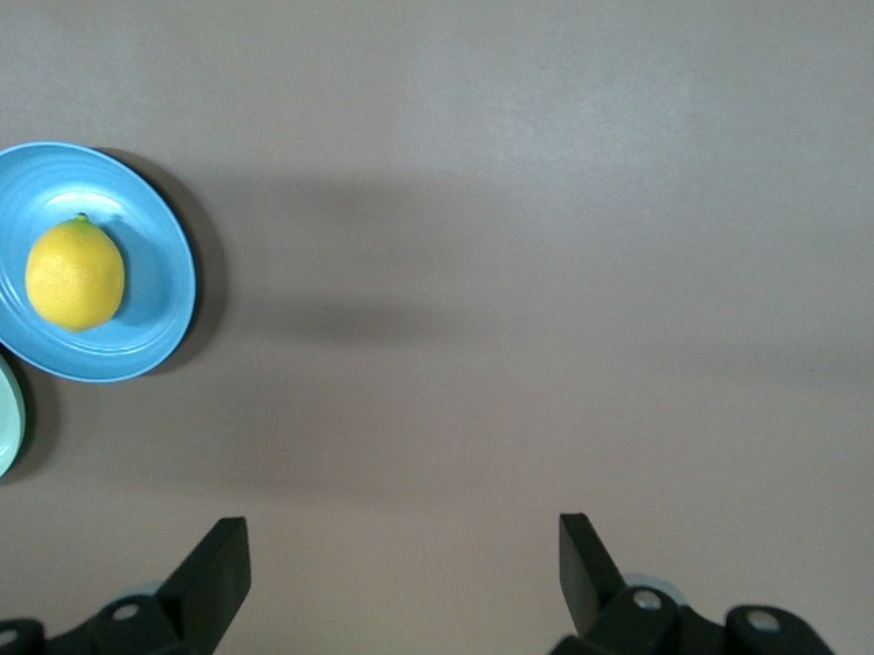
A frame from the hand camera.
How long is a straight line from the fingertips to the lemon? [centimetres] -> Approx. 35.9 cm
Current distance from fingertips to the blue plate at 49,180? [centimetres] -> Approx. 43.4 cm
